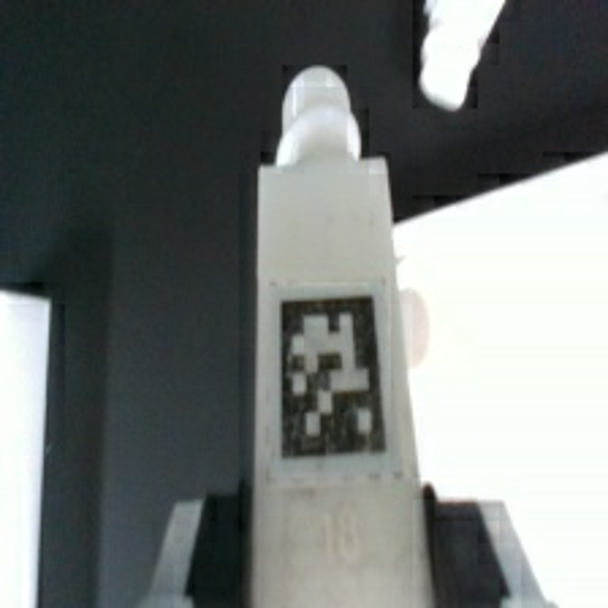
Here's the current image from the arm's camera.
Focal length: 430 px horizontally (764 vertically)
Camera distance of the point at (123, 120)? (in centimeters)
22.0 cm

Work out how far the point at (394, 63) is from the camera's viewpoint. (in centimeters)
21.4 cm

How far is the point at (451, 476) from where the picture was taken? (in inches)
8.0 in

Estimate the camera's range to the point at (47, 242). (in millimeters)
219 mm

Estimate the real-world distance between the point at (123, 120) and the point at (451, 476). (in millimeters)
190 mm

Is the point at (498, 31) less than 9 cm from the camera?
No

